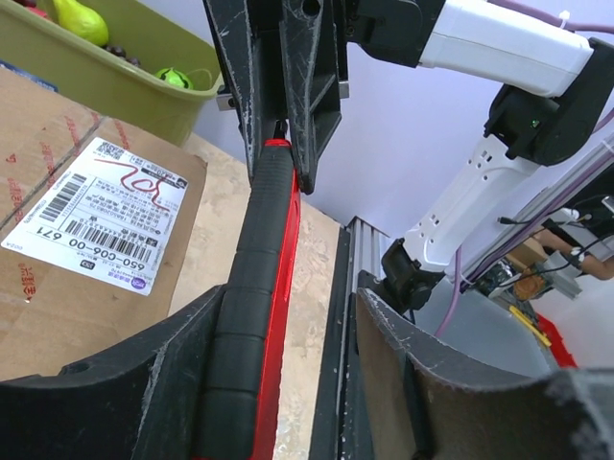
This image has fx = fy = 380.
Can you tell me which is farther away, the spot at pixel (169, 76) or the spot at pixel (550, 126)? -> The spot at pixel (169, 76)
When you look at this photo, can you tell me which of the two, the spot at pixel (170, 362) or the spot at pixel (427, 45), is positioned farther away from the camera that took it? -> The spot at pixel (427, 45)
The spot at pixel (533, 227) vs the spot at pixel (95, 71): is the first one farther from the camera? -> Yes
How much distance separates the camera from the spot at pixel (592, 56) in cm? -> 34.8 cm
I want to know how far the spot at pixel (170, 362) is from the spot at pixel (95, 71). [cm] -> 48.1 cm
